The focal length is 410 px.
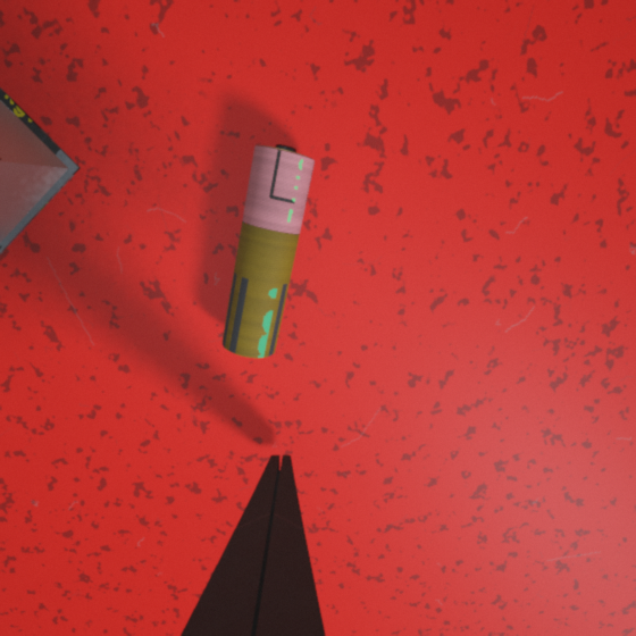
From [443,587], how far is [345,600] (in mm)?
35

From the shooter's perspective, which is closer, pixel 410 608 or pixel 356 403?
pixel 356 403

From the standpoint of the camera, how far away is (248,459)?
0.13 m

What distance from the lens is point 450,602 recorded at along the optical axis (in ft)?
0.48

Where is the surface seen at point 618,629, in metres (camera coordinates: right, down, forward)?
(0.112, 0.116, 0.153)

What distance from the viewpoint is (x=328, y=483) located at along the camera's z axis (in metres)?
0.13

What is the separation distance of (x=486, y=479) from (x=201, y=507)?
0.304 feet

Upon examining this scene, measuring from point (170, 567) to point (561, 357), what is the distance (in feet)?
0.47

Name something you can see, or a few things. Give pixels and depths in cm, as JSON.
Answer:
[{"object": "battery", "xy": [266, 249], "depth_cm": 9.6}]

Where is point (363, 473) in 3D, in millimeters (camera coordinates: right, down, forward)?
(15, 49, 131)

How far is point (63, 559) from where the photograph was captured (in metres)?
0.14

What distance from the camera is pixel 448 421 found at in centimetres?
12.6

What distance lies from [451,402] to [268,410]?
5.5cm

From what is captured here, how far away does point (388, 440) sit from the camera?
128 millimetres

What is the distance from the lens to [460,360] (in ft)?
0.40

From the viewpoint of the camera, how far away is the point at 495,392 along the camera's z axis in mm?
124

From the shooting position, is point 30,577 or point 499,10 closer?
point 499,10

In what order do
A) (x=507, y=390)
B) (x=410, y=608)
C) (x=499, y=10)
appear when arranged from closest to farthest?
(x=499, y=10) → (x=507, y=390) → (x=410, y=608)
